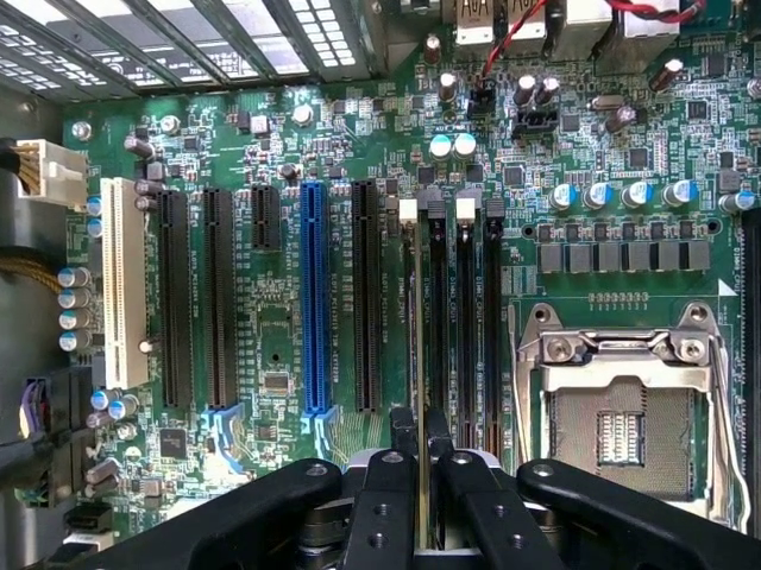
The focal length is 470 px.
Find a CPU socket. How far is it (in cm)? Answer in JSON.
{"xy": [618, 417], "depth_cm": 17.4}
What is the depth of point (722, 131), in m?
0.170
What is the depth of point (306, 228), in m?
0.183
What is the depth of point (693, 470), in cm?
17.1
